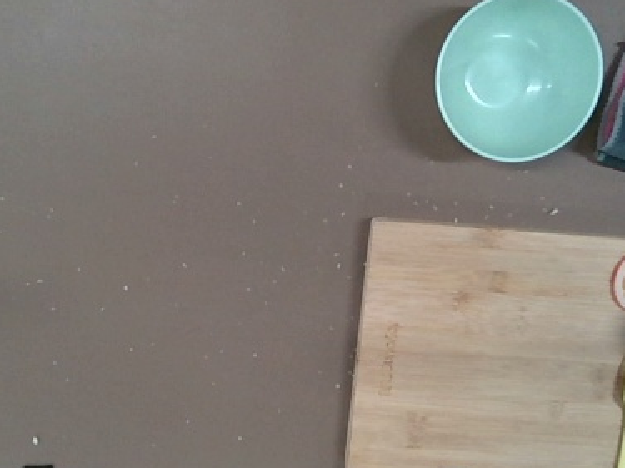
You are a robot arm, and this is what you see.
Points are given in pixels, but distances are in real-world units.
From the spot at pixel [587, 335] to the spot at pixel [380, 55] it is 0.291 meters.
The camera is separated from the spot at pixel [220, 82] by 0.513 meters.
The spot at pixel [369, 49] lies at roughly 0.510 meters from the camera.
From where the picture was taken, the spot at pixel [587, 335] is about 0.547 meters away.
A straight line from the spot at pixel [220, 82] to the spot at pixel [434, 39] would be 0.171 meters long.
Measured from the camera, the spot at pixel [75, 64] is 0.508 meters away.
